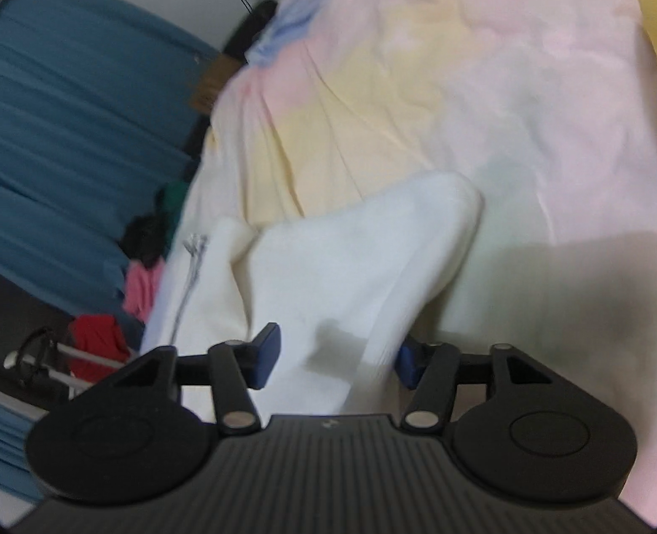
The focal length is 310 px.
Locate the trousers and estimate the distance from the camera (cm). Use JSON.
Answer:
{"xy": [347, 264], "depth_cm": 18.9}

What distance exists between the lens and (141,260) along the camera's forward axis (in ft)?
4.111

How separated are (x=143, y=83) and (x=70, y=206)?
81.2 centimetres

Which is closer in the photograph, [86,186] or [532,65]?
[532,65]

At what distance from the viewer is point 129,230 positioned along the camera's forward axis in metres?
1.353

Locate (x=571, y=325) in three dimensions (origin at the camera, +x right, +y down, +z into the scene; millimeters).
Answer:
(106, 26, 106)

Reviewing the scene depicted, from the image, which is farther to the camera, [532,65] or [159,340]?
[159,340]

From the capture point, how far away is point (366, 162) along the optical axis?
23.3 cm

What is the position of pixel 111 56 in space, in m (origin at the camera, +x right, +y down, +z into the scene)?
(-1.275, -1.220, 1.185)

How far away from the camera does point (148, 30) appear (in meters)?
1.296

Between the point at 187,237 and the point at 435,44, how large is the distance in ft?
1.422

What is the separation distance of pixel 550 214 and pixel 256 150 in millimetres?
347

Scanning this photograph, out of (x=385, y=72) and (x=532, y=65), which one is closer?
(x=532, y=65)

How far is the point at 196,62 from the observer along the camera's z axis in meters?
1.548

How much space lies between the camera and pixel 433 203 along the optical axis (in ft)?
0.471

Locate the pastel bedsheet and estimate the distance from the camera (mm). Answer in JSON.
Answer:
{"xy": [474, 99], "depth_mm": 166}

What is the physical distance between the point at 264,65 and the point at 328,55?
242 mm

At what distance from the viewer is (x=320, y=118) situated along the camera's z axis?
0.988 ft

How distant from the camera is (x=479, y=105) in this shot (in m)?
0.162
